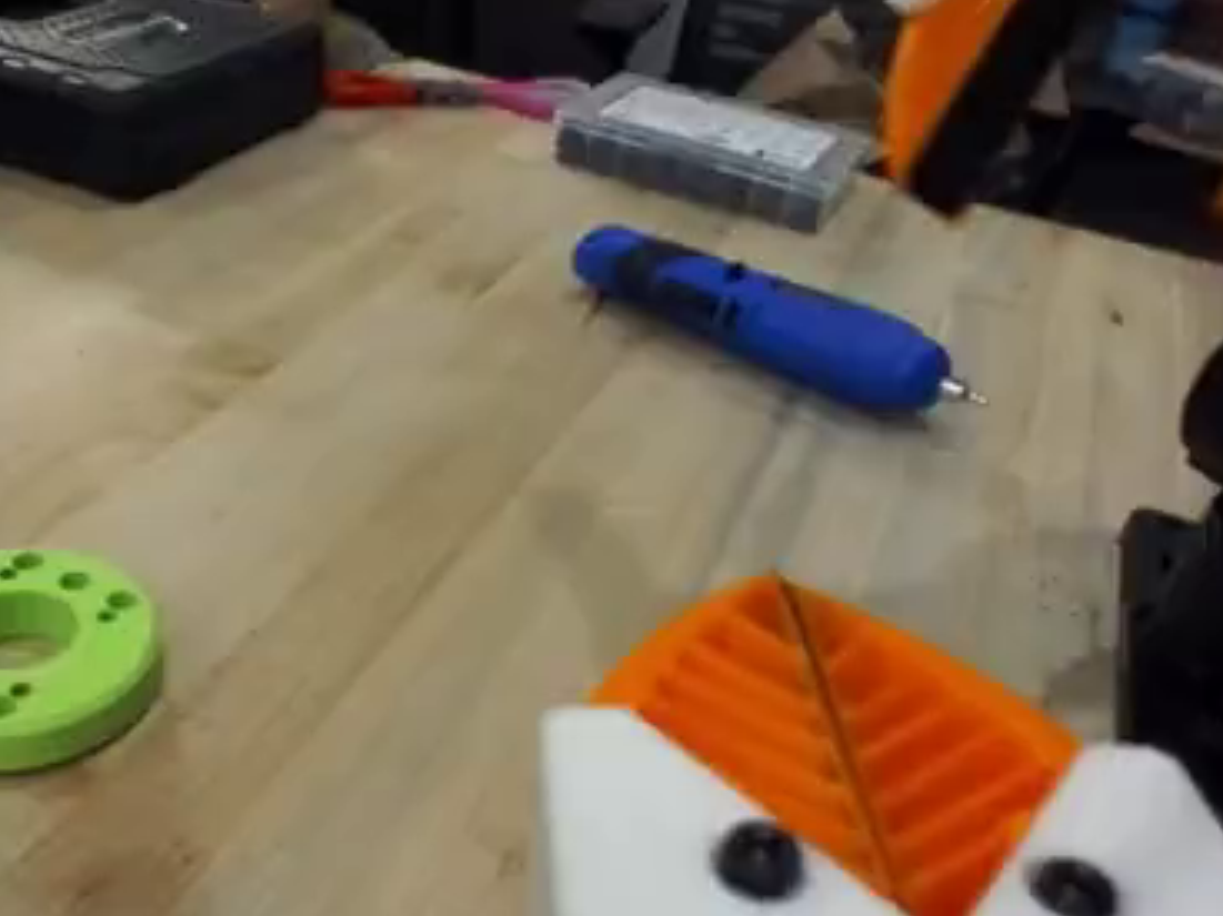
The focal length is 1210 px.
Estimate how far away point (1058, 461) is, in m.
0.59
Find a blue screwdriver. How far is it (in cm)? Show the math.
Pixel: (764, 314)
Opposite edges: (574, 250), (970, 398)
Size in pixels = √((970 − 574)² + (398 − 250)²) = 423 px
Real size ≈ 21.9 cm
Distance from the camera = focal length × real size / size in pixels = 1210 × 21.9 / 423 = 62.6 cm
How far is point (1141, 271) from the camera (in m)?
0.81
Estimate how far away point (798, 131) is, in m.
0.84
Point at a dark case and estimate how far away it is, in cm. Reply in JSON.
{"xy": [111, 88], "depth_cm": 67.1}
